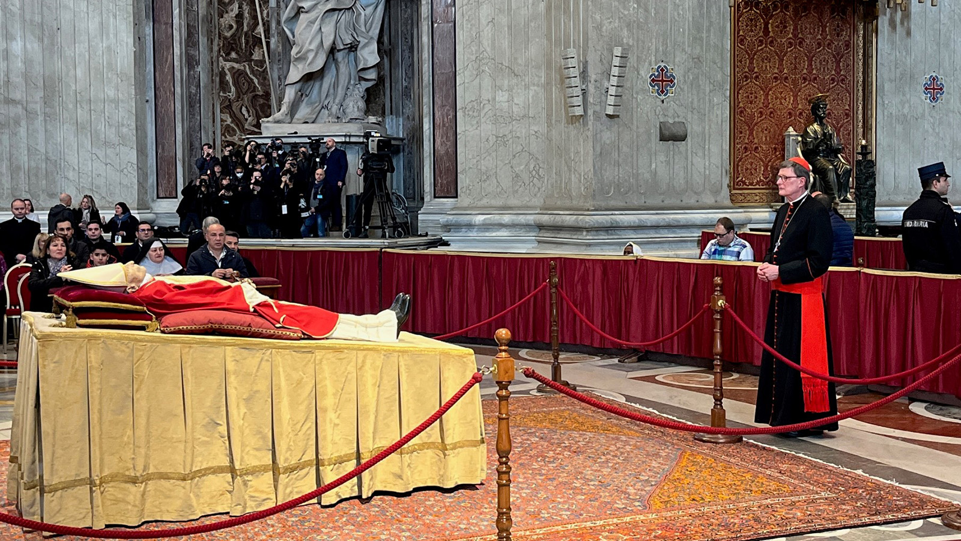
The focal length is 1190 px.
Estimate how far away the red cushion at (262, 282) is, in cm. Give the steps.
Endpoints: (248, 277), (281, 284)
True size ≈ 30.7 cm
Apparent size = √((281 - 248)² + (284 - 277)²) = 34 px
Depth = focal length × true size / apparent size = 1190 × 30.7 / 34 = 1074.5 cm
